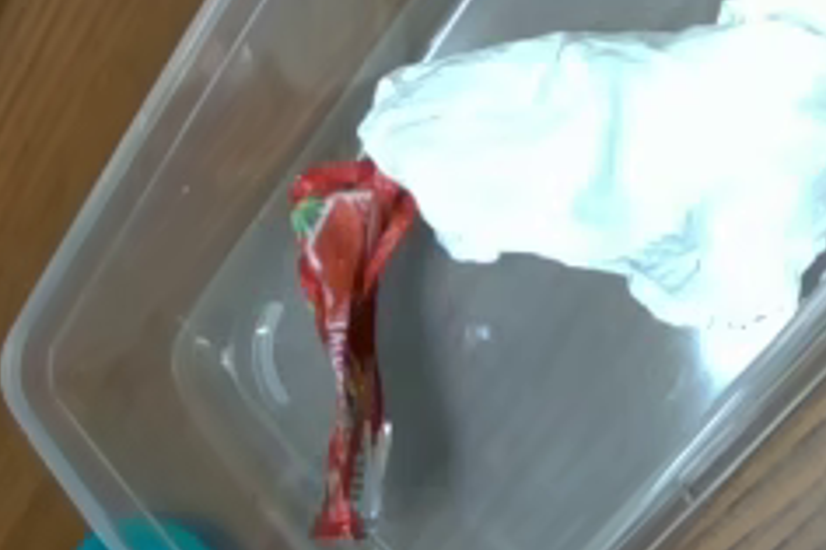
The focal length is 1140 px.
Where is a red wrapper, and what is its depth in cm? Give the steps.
Location: (348, 201)
Edge pixels: (353, 162), (353, 537)
Size in pixels = 537 - 162 = 375 px
Real size ≈ 13.1 cm
Distance from the camera = focal length × real size / size in pixels = 1140 × 13.1 / 375 = 39.8 cm
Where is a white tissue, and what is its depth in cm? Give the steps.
Location: (652, 159)
Edge pixels: (619, 37), (752, 323)
Size in pixels = √((752 - 619)² + (323 - 37)²) = 315 px
Real size ≈ 9.4 cm
Distance from the camera = focal length × real size / size in pixels = 1140 × 9.4 / 315 = 34.0 cm
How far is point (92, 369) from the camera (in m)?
0.390
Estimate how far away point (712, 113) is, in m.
0.323
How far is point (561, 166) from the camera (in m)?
0.357
